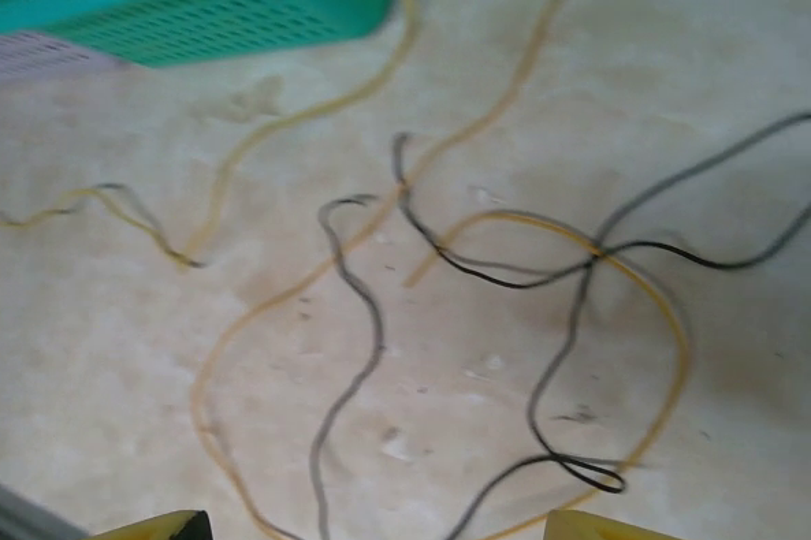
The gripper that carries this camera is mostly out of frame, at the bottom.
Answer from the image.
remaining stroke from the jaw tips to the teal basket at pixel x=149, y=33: 260 millimeters
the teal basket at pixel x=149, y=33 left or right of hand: Left
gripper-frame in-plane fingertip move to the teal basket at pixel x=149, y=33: Left 120 millimeters, up 93 millimeters
